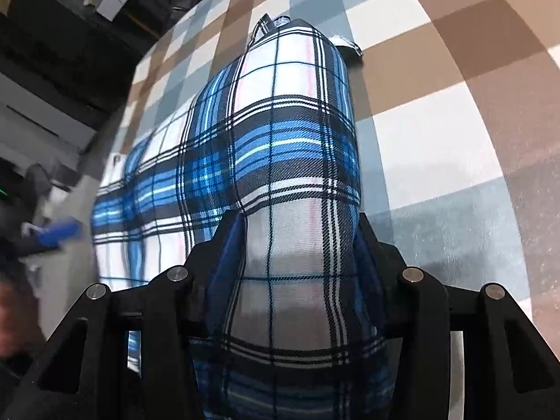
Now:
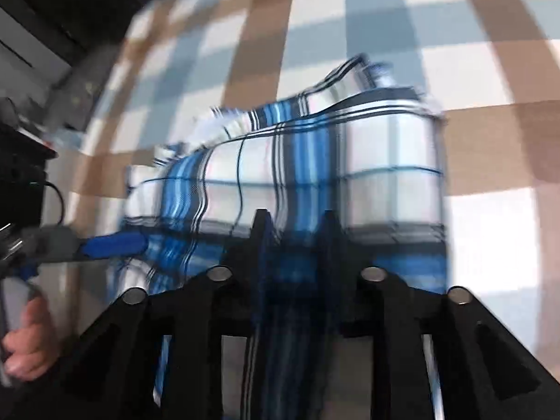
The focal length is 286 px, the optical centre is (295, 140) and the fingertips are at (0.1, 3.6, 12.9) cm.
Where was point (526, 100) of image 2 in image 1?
[444, 14]
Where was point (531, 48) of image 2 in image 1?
out of view
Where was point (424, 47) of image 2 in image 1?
[350, 7]
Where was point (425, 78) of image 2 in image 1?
[354, 29]
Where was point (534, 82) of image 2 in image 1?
out of view
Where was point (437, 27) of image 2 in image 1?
out of view
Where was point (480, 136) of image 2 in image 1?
[404, 55]
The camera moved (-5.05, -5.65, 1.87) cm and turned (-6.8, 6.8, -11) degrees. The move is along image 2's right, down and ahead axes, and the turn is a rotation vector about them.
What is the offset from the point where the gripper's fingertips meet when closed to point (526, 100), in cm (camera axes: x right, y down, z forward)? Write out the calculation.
In image 1: (444, 14)
Lens distortion: too large to triangulate
Estimated depth ≈ 13.7 cm
Right of the camera ≈ 14.8 cm
Down from the camera ≈ -2.6 cm
From the fingertips = (right, down, depth) - fingertips = (14.8, -2.6, 13.7) - (0.1, 3.6, 12.9) = (14.7, -6.2, 0.8) cm
Between the fingers? no
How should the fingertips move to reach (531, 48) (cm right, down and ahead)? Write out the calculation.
In image 1: out of view, so can't triangulate
Estimated depth ≈ 14.4 cm
Right of the camera ≈ 16.9 cm
Down from the camera ≈ -6.7 cm
From the fingertips = (right, down, depth) - fingertips = (16.9, -6.7, 14.4) - (0.1, 3.6, 12.9) = (16.8, -10.3, 1.5) cm
Between the fingers? no
